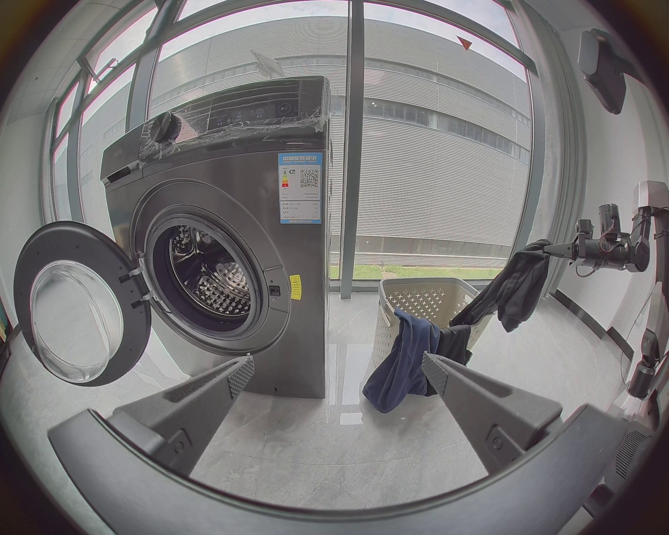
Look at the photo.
i need the depth for the point at (411,256)
Measure in cm. Return JSON. -> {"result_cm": 119.4}
Find the distance between the point at (366,408) and the camera. Measure in cm. Return JSON. -> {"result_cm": 52.3}
What is the distance between the camera and the point at (382,232) in cm? Return JSON. -> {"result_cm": 111.6}
